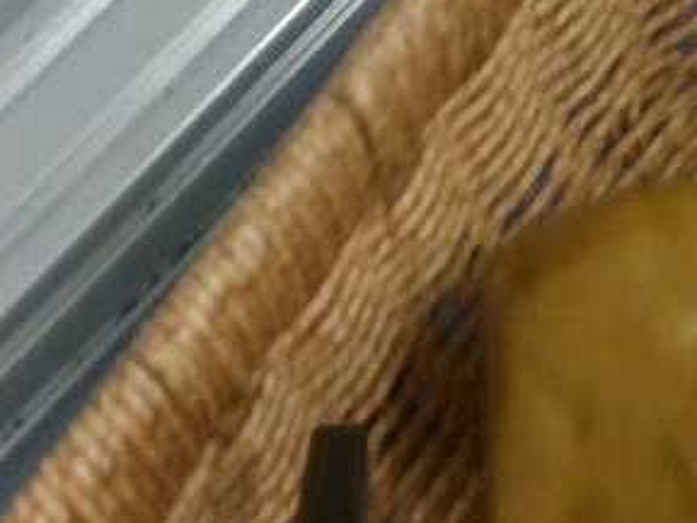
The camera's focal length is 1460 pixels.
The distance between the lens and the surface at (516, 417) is 0.199m.
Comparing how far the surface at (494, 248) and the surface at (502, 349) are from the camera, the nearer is the surface at (502, 349).
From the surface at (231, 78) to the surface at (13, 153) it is 0.049m.
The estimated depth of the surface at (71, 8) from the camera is 0.334m.
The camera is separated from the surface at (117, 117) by 0.321m.
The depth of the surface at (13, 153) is 0.321m.
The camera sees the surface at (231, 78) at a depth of 0.323m.
